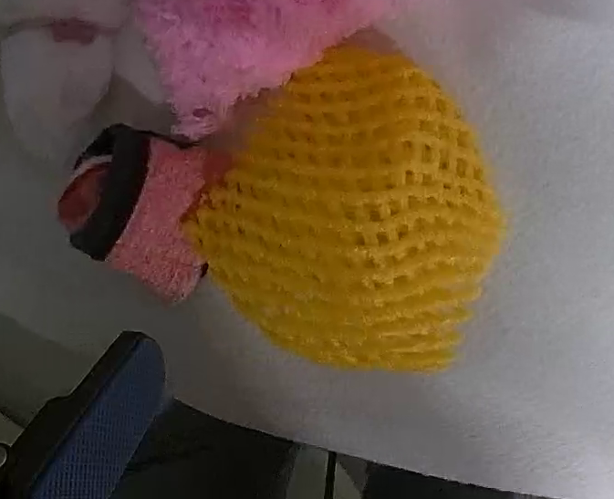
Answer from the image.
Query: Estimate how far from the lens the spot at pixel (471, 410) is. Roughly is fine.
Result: About 251 mm from the camera.
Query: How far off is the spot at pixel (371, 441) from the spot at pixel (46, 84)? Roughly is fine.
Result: Roughly 230 mm in a straight line.
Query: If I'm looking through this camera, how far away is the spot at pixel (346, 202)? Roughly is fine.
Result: The spot at pixel (346, 202) sits about 196 mm away.
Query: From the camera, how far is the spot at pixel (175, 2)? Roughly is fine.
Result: 188 mm.
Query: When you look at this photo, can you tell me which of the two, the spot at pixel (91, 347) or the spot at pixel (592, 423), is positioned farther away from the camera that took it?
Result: The farther one is the spot at pixel (91, 347).
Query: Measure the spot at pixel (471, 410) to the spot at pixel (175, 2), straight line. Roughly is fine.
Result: ~217 mm
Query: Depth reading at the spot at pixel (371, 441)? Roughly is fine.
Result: I'd estimate 274 mm.
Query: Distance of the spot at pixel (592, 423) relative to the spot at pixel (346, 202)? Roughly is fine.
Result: About 160 mm, straight-line.
